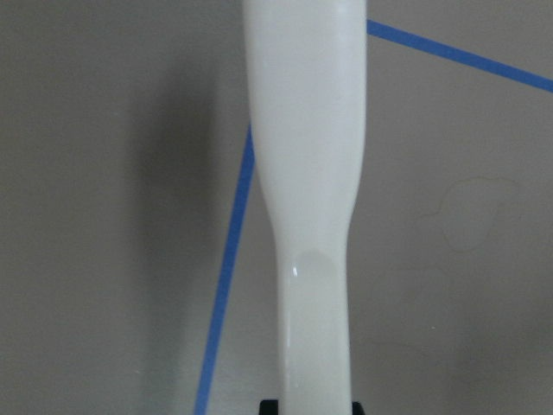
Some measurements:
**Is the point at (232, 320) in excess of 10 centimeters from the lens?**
Yes.

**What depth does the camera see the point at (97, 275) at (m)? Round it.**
0.29

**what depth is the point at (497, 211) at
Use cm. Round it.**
37

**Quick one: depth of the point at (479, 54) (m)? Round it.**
0.33

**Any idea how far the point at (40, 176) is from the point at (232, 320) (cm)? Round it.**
18

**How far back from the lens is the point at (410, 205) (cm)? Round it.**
34

